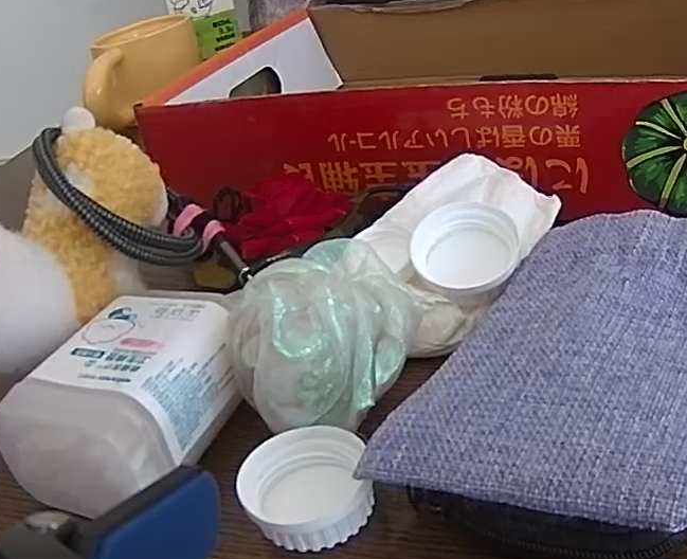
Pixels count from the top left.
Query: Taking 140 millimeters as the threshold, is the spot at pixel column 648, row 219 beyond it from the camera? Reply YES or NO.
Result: YES
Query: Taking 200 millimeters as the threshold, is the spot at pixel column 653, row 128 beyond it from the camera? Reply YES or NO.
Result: YES
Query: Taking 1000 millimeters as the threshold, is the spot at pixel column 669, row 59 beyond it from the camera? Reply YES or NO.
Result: NO
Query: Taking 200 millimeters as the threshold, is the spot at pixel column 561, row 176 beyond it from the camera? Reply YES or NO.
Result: YES
